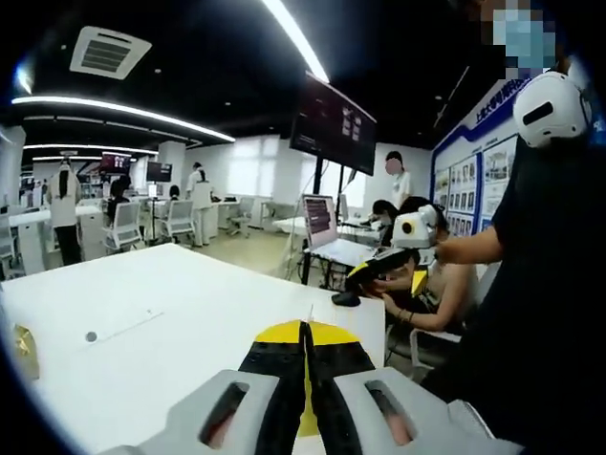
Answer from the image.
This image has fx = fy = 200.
The depth of the big screen near (x=333, y=121) is 773 mm.
The estimated depth of the laptop near (x=319, y=219) from the camera is 938 mm.
The estimated depth of the point at (x=162, y=86) from the camera is 2137 mm.
The distance between the lens and the point at (x=199, y=374) is 275 mm.
The point at (x=399, y=243) is at a depth of 358 mm.
The distance from the big screen near (x=333, y=121) to the laptop near (x=319, y=219) is 446 mm.
In camera coordinates, the point at (x=462, y=205) has a depth of 2106 mm.
